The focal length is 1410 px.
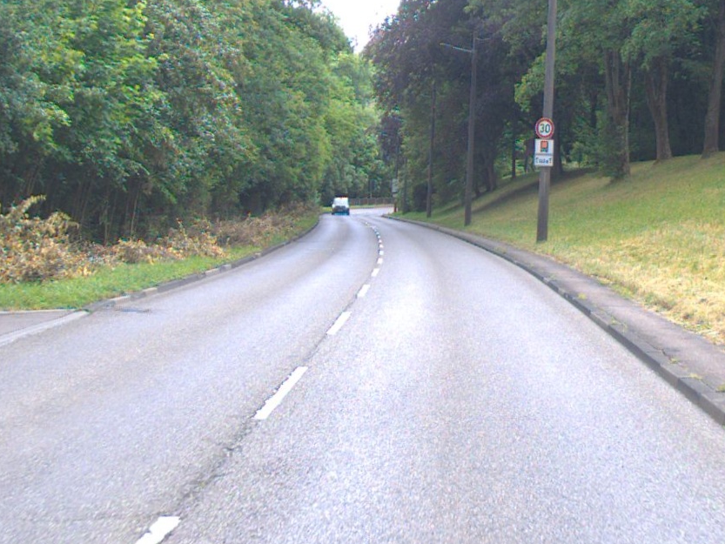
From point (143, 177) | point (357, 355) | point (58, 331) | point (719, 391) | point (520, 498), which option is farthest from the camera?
point (143, 177)

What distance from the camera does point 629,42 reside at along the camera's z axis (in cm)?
5304

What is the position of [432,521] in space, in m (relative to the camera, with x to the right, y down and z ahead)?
(0.34, 1.15, 6.86)

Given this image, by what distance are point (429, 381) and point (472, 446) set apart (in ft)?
10.5

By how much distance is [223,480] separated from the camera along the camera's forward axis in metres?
7.90

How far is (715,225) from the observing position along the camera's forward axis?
106 feet

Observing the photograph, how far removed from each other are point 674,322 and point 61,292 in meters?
8.43

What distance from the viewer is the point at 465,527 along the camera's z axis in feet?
22.6

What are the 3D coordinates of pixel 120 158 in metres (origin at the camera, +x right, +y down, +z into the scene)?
(-5.29, -2.38, 31.44)

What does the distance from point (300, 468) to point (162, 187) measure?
3244 cm

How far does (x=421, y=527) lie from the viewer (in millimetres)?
6807

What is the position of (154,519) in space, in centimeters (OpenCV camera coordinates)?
(-100, 114, 699)

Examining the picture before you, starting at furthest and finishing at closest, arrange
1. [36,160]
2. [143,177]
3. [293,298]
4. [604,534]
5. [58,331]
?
[143,177], [36,160], [293,298], [58,331], [604,534]

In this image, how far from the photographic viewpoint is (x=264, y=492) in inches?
304

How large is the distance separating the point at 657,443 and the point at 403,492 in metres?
2.24

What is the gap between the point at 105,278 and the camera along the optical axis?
22.8m

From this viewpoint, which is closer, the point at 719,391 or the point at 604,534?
the point at 604,534

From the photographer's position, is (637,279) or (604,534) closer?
(604,534)

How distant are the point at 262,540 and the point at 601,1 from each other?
50192mm

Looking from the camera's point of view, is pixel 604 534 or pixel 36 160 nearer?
pixel 604 534

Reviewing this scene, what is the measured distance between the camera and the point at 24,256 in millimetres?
22957

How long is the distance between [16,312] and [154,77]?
1502 centimetres

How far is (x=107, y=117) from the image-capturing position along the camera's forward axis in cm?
2768
